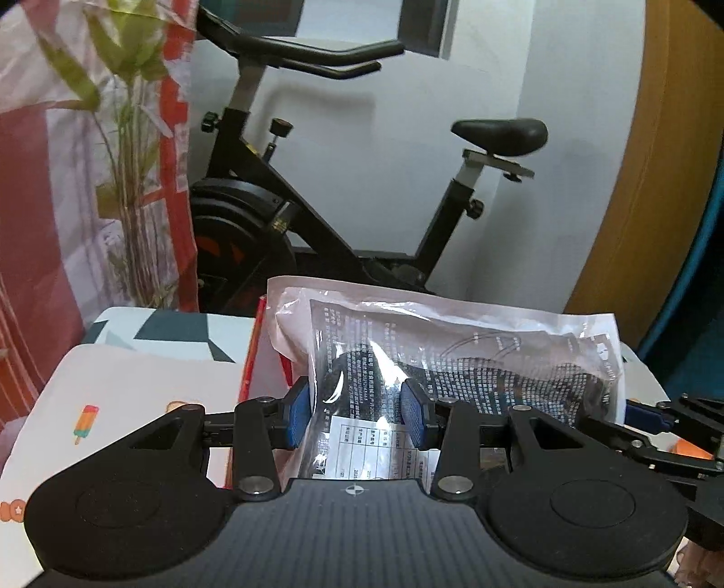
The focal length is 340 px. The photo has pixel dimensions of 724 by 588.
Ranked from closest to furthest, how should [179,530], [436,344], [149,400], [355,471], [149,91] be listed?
1. [179,530]
2. [355,471]
3. [436,344]
4. [149,400]
5. [149,91]

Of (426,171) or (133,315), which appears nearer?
(133,315)

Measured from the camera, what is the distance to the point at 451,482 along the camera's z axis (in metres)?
0.06

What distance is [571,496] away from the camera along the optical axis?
0.05 metres

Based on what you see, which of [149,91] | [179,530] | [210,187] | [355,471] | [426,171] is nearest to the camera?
[179,530]

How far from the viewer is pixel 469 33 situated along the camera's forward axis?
0.75 meters

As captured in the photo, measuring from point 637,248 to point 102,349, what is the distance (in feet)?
3.14

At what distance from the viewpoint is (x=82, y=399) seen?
11.15 inches

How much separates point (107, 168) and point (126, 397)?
1.042ft

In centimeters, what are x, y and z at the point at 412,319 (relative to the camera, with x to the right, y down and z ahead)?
(3.0, 0.8, 17.6)

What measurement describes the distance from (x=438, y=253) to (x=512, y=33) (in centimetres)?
80.8

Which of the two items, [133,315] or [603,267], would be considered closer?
[133,315]

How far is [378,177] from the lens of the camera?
102.5cm

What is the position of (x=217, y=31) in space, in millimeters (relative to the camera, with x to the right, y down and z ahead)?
(-279, -554, 474)

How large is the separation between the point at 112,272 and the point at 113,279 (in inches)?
0.47

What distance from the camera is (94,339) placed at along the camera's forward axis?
0.36m

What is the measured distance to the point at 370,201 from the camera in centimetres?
106.7

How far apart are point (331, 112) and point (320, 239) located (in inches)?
16.61

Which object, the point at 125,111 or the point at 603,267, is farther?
the point at 603,267

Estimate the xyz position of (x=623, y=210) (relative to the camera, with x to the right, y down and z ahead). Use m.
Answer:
(0.531, -0.188, 0.496)

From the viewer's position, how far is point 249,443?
7.6 cm

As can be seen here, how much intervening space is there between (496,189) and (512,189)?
103 millimetres

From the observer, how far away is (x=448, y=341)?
0.577ft
